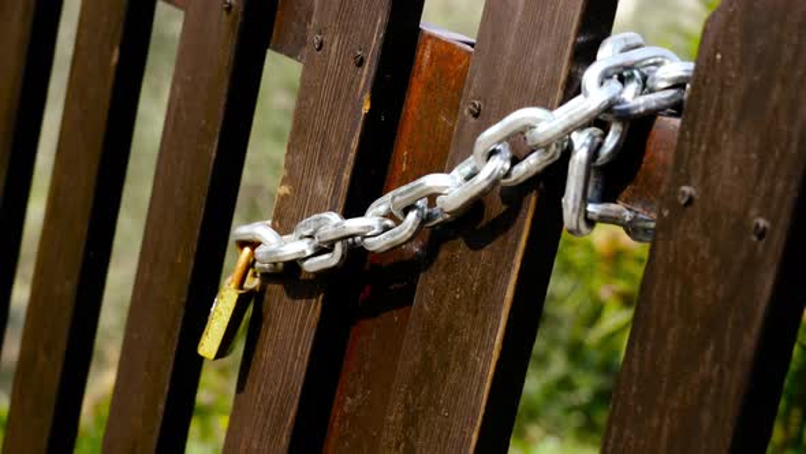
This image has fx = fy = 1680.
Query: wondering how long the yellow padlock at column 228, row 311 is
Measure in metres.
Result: Approximately 0.071 metres.
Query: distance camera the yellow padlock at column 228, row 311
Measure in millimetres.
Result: Approximately 1020 millimetres.
